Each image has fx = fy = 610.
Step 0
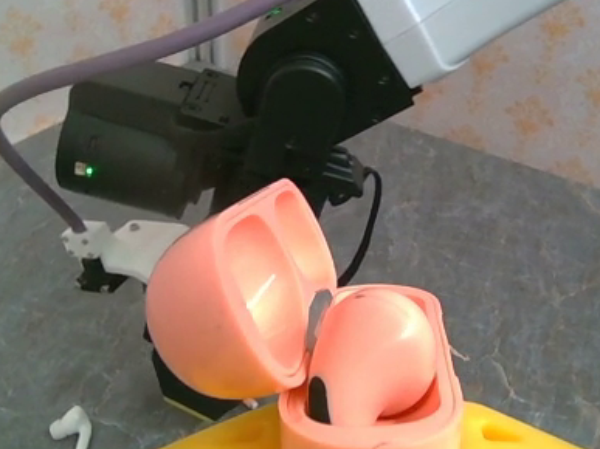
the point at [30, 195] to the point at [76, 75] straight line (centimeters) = 38.1
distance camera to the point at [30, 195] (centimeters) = 60.4
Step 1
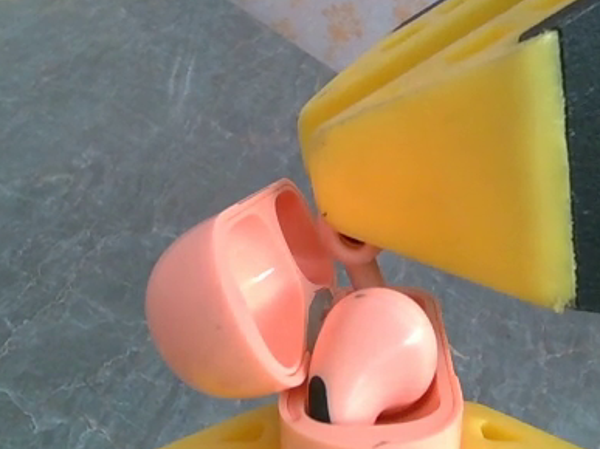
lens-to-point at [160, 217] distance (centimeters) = 43.9
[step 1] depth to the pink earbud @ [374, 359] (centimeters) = 6.7
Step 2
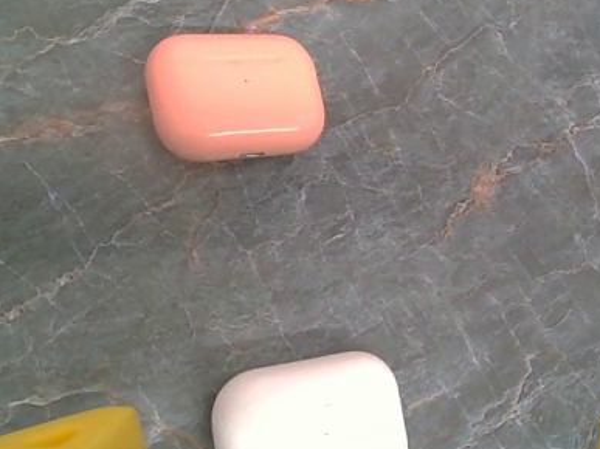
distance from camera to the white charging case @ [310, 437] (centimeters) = 18.0
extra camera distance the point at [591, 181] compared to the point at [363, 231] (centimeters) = 4.5
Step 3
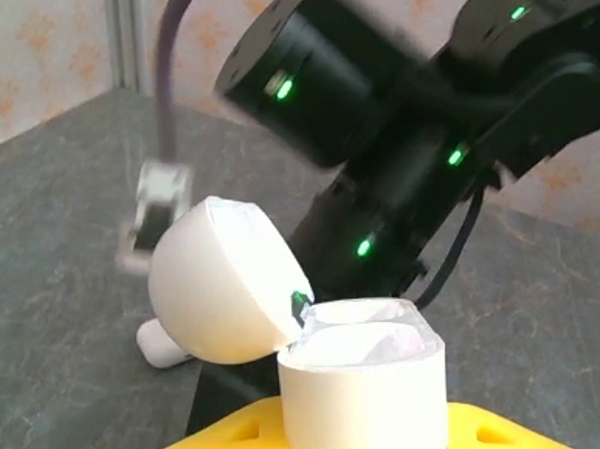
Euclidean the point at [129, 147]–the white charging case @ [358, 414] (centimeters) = 72.7
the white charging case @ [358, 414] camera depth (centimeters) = 6.7
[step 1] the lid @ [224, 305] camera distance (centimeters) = 6.1
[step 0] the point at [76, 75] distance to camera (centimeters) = 26.2
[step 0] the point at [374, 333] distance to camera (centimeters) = 6.9
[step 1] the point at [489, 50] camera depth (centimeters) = 7.4
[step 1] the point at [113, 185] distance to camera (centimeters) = 44.8
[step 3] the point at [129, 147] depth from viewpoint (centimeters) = 75.4
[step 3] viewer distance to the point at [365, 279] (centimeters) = 27.4
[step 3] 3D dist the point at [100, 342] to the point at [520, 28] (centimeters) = 40.4
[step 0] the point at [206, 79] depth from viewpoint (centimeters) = 29.7
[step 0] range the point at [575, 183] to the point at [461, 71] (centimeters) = 19.5
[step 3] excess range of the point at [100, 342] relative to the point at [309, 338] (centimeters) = 43.0
